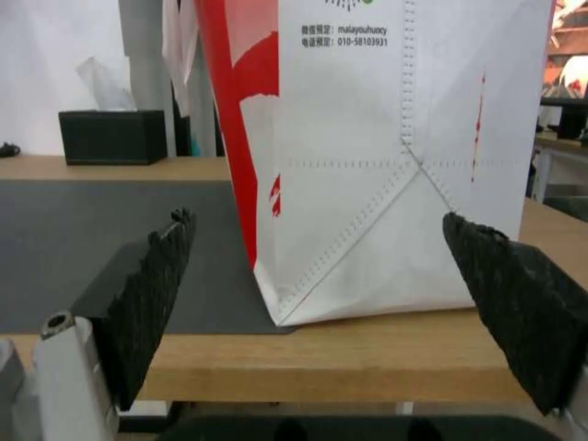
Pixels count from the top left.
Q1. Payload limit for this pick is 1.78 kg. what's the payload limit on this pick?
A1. The payload limit is 1.78 kg.

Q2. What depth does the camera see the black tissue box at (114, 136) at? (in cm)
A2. 70.2 cm

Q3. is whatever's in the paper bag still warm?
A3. Can't tell from a photo.

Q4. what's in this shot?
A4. A red and white paper bag stands on a wooden table with a dark grey mat, between two black gripper fingers, with a black tissue box behind it.

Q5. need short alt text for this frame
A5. Gripper facing a red and white paper bag

